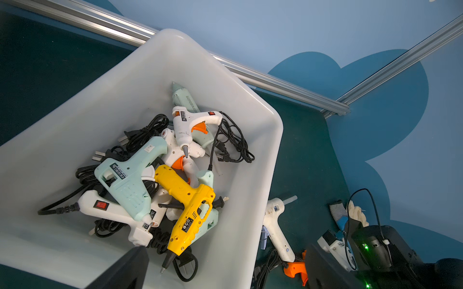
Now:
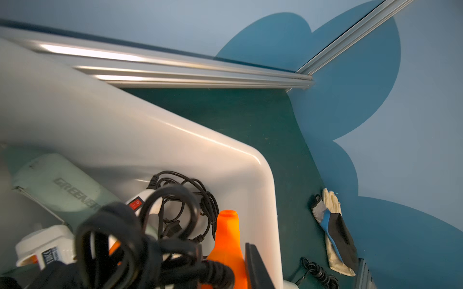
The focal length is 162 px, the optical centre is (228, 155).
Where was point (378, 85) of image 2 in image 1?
[409, 113]
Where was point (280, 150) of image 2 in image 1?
[306, 151]
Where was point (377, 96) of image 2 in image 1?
[408, 122]
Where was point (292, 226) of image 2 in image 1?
[305, 205]
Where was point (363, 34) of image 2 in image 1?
[391, 73]
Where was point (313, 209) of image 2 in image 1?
[331, 206]
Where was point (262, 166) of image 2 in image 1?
[276, 119]
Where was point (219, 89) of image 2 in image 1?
[265, 96]
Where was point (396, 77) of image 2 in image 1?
[425, 107]
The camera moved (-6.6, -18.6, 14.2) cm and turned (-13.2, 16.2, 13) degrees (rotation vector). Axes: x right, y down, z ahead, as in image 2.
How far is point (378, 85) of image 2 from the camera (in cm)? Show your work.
Same point in image 1: (409, 113)
Lens distortion: small
With the camera's turn undone = (409, 113) rotated by (13.2, -16.2, -13) degrees = (326, 53)
Shift in x = 326 - 378 = -52 px
Pixels from centre = 326 - 228 = 98 px
Depth = (focal length * move right - pixels from centre * move ahead) / shift = (162 * (-6.6) - 98 * 14.2) / (-52) = (-1069.2 - 1391.6) / (-52) = -2460.8 / (-52) = 47.3 cm
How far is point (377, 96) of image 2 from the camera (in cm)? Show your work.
Same point in image 1: (408, 122)
Lens distortion: small
With the camera's turn undone = (408, 122) rotated by (13.2, -16.2, -13) degrees = (326, 62)
Shift in x = 326 - 377 = -51 px
Pixels from centre = 326 - 228 = 98 px
Depth = (focal length * move right - pixels from centre * move ahead) / shift = (162 * (-6.6) - 98 * 14.2) / (-51) = (-1069.2 - 1391.6) / (-51) = -2460.8 / (-51) = 48.3 cm
